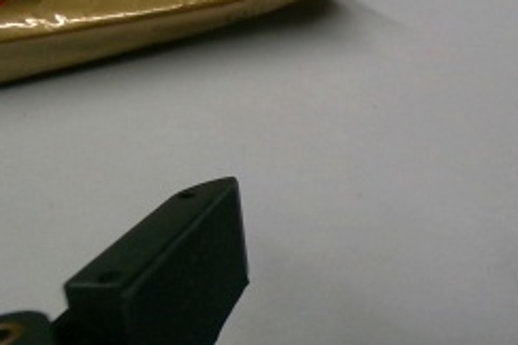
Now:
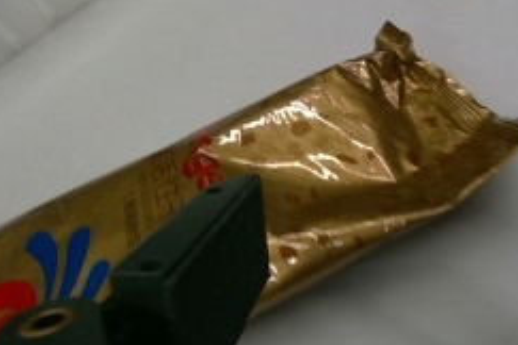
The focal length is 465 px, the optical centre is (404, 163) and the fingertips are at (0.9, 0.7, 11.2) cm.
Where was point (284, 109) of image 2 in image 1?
out of view
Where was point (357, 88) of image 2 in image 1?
out of view
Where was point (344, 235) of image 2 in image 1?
out of view
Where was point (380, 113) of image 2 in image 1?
out of view
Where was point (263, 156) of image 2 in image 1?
out of view
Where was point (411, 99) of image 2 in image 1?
out of view
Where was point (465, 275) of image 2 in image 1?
[294, 68]
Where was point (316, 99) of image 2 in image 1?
out of view
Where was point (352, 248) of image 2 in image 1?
out of view
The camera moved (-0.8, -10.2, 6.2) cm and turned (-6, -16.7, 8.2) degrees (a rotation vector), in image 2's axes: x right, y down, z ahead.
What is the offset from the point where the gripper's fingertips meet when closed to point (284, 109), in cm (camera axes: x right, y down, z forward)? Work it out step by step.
Match in image 1: out of view, so can't triangulate
Depth by eye ≈ 15.9 cm
Right of the camera = (x - centre x) × depth / focal length = (284 - 404) × 15.9 / 465 = -4.1 cm
Down from the camera = (y - centre y) × depth / focal length = (109 - 163) × 15.9 / 465 = -1.8 cm
From the fingertips = (right, down, depth) - fingertips = (-4.1, -1.8, 15.9) - (0.9, 0.7, 11.2) = (-5.0, -2.5, 4.7) cm
Between the fingers? no
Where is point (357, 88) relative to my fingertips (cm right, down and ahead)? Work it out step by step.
Match in image 1: out of view, so can't triangulate
Depth by eye ≈ 16.7 cm
Right of the camera = (x - centre x) × depth / focal length = (357 - 404) × 16.7 / 465 = -1.7 cm
Down from the camera = (y - centre y) × depth / focal length = (88 - 163) × 16.7 / 465 = -2.7 cm
From the fingertips = (right, down, depth) - fingertips = (-1.7, -2.7, 16.7) - (0.9, 0.7, 11.2) = (-2.6, -3.4, 5.5) cm
Between the fingers? no
